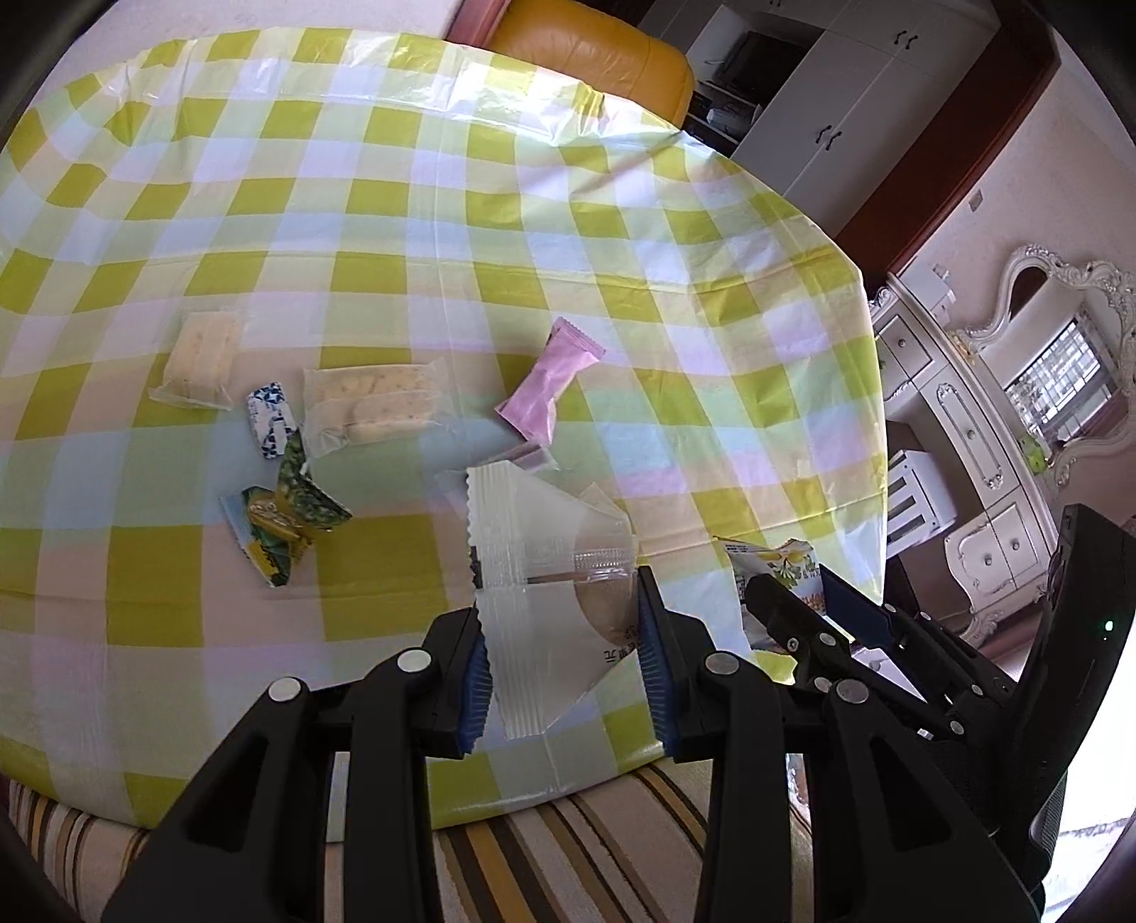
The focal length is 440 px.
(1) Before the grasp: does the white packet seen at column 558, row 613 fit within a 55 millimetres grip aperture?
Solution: Yes
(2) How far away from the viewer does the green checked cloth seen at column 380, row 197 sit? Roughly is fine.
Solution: Approximately 309 millimetres
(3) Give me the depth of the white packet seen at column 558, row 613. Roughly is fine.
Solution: Approximately 93 millimetres
